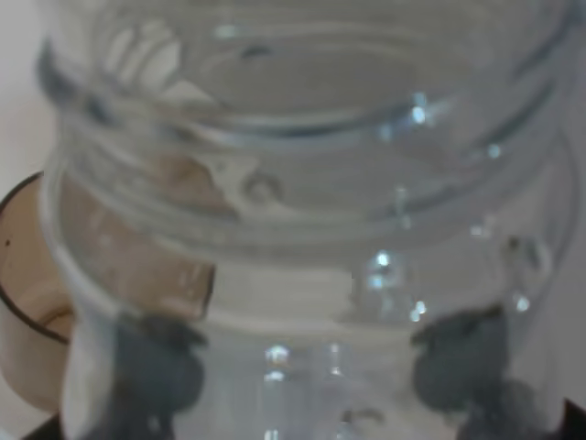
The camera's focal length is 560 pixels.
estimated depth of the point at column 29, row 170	27.2 cm.
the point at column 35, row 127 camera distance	28.4 cm.
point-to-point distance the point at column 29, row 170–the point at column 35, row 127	2.5 cm.
